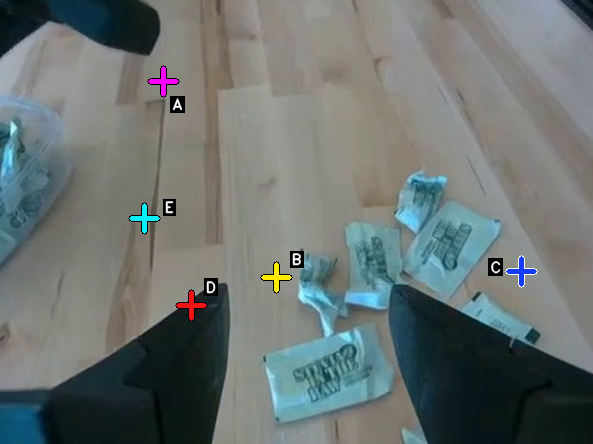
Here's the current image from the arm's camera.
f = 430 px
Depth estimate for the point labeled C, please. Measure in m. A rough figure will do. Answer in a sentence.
From where the picture was taken, the point labeled C is about 0.24 m away.
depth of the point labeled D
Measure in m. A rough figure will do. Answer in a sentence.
The point labeled D has a depth from the camera of 0.09 m.
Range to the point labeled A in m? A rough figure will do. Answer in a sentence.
Along the camera's viewing axis, the point labeled A is 0.36 m out.
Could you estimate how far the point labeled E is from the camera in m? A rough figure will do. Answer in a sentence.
From the viewpoint of this photo, the point labeled E is 0.28 m away.
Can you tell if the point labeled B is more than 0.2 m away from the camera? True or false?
True
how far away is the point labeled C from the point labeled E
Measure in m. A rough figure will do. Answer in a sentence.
The point labeled E and the point labeled C are 0.23 m apart.
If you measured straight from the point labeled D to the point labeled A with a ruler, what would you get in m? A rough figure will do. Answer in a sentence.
The distance separating the point labeled D and the point labeled A is roughly 0.32 m.
